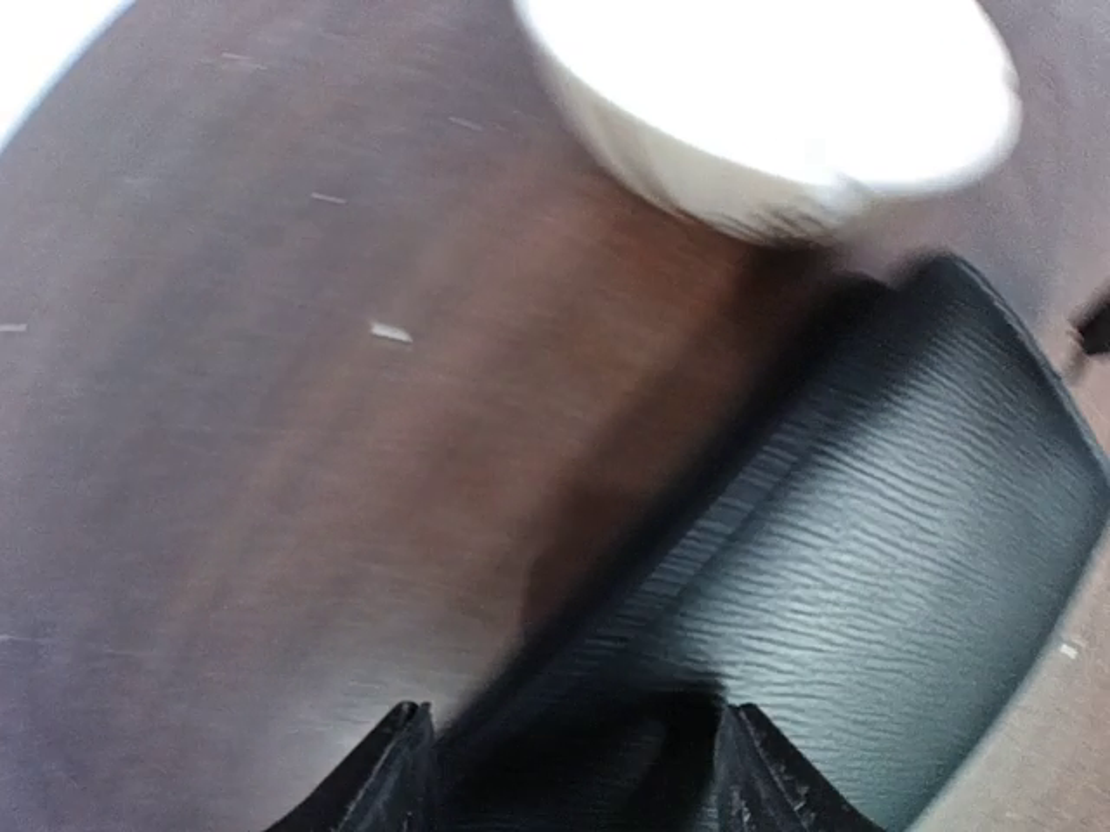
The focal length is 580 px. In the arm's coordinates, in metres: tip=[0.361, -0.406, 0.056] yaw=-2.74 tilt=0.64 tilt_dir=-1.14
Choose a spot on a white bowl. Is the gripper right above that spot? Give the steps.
White bowl: at (791, 148)
Spot straight below the gripper: (576, 725)
Offset right in the image ≈ 0.038 m
Offset up in the image ≈ 0.100 m
Image right, in the arm's axes = (cos(yaw), sin(yaw)) = (cos(-2.74), sin(-2.74)) = (-0.920, -0.391)
Image up, in the arm's axes = (-sin(yaw), cos(yaw)) = (0.391, -0.920)
Move = offset right · image right + offset up · image up = 0.038 · (-0.920, -0.391) + 0.100 · (0.391, -0.920) = (0.004, -0.107) m
Goal = tip + move = (0.361, -0.406) + (0.004, -0.107) = (0.365, -0.513) m
Length of the move = √(0.004² + (-0.107)²) = 0.107 m
Lined up (within 0.02 m)? 0.107 ≥ 0.02, so no
